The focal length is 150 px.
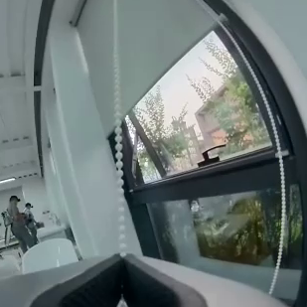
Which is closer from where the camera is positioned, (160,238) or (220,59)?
(220,59)

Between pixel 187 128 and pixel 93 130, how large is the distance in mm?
499

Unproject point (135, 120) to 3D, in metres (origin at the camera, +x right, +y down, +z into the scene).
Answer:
(-0.109, -0.208, 0.949)

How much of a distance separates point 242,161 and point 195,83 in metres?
0.425

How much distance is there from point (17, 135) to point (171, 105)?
3.449 meters

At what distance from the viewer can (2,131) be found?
6.900 ft

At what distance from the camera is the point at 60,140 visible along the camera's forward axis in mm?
1453

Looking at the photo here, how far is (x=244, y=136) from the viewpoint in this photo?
1.886 ft

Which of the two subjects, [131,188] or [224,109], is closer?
[224,109]

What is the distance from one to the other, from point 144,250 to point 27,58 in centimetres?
206.1

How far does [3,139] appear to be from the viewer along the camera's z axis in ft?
7.570

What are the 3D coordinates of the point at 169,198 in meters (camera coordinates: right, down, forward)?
(0.071, 0.187, 0.618)

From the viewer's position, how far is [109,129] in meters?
0.820

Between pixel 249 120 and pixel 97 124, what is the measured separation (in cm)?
74.1

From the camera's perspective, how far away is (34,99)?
67.90 inches

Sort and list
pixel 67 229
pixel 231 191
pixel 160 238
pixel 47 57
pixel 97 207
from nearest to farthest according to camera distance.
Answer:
pixel 231 191 → pixel 97 207 → pixel 160 238 → pixel 47 57 → pixel 67 229

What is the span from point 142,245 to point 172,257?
0.281m

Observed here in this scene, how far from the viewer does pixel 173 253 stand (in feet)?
2.886

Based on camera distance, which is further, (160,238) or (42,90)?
(42,90)

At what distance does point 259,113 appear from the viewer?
50.8cm

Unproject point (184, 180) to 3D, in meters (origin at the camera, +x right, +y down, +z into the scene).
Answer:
(0.115, 0.097, 0.552)

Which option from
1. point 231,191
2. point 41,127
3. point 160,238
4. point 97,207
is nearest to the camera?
point 231,191

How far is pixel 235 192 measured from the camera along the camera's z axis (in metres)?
0.420
